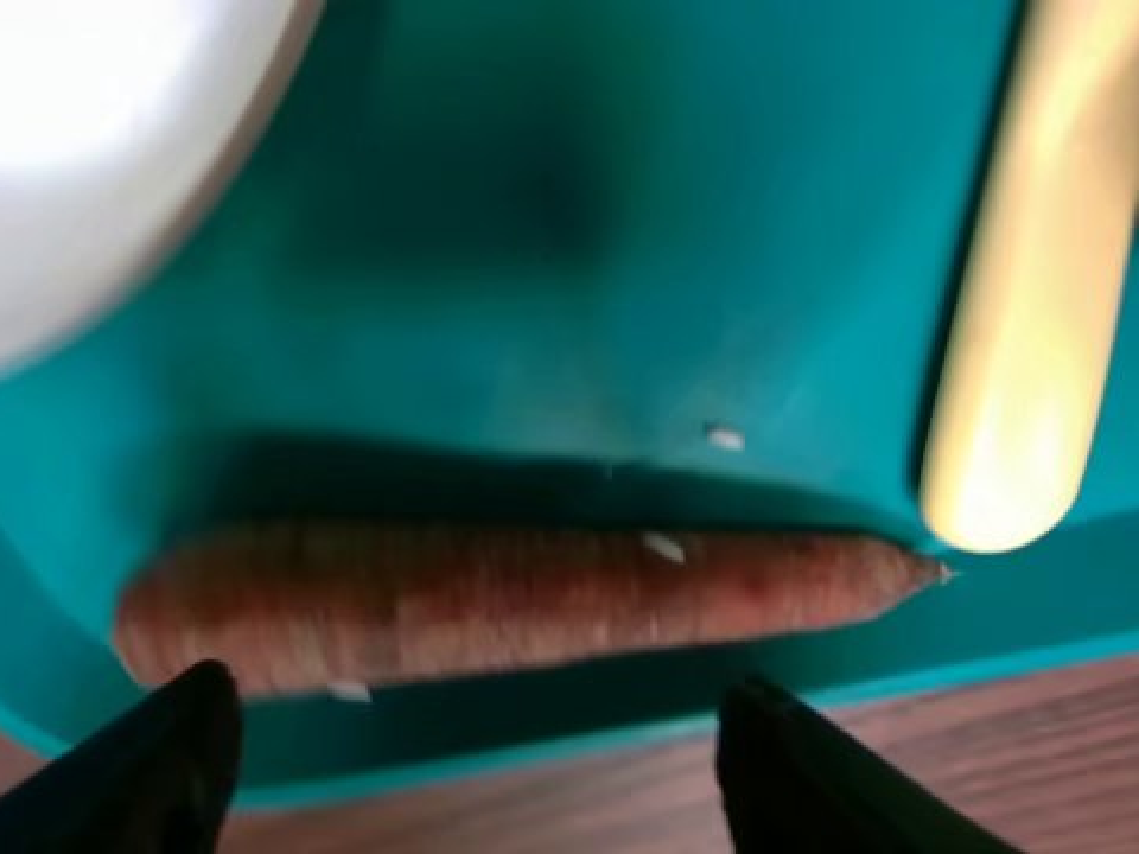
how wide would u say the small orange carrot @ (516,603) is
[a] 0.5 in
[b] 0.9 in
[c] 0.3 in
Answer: b
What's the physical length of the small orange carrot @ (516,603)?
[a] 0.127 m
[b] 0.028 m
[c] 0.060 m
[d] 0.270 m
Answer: a
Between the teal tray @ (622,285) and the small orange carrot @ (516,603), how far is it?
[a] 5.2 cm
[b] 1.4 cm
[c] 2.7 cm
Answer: a
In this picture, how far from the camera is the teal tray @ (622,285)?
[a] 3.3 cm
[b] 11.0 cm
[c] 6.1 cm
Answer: b
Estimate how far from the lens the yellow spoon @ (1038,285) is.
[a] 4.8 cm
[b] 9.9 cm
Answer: b
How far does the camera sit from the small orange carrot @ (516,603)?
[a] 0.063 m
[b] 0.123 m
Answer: b
